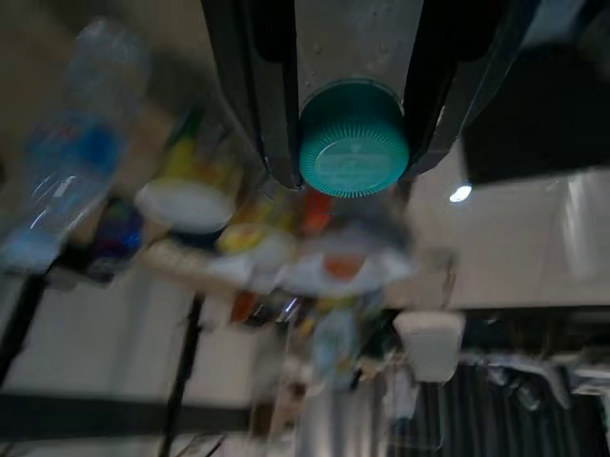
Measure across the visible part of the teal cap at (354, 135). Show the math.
Real span ≈ 2.9 cm
Edges: (354, 80), (354, 196)
Apparent span = 196 - 80 = 116 px
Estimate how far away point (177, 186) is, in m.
0.341
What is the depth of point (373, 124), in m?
0.082
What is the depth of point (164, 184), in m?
0.341
